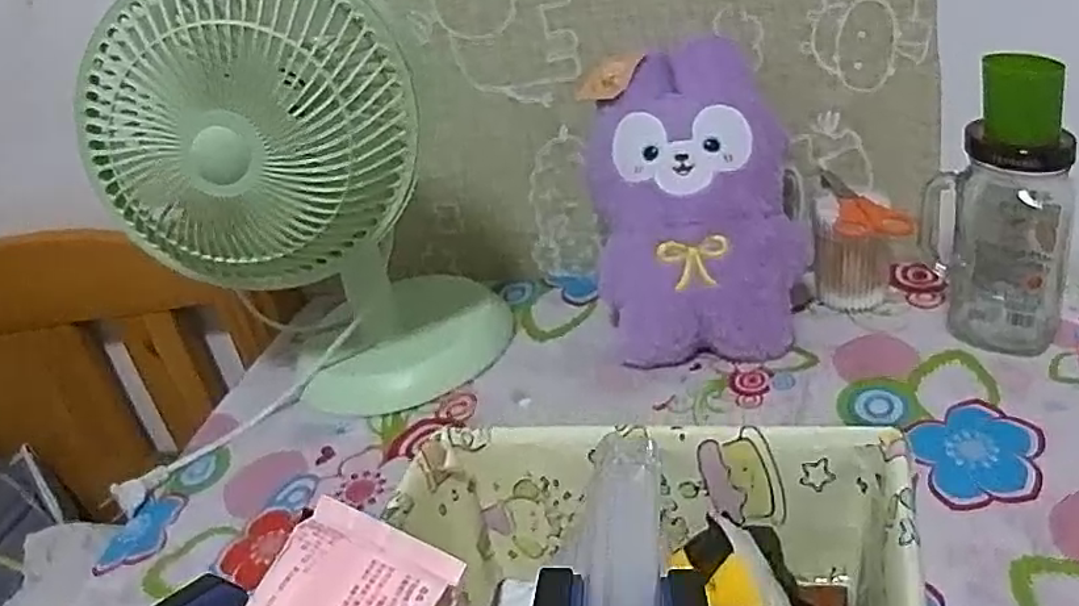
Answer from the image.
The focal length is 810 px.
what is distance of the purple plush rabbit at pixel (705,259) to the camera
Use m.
Looks like 0.498 m.
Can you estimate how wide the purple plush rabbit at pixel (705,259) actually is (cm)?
The purple plush rabbit at pixel (705,259): about 11.9 cm.
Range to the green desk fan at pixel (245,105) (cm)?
The camera is 37.8 cm from the green desk fan at pixel (245,105).
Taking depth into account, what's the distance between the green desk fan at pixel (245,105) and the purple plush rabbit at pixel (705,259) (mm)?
Close to 288 mm.
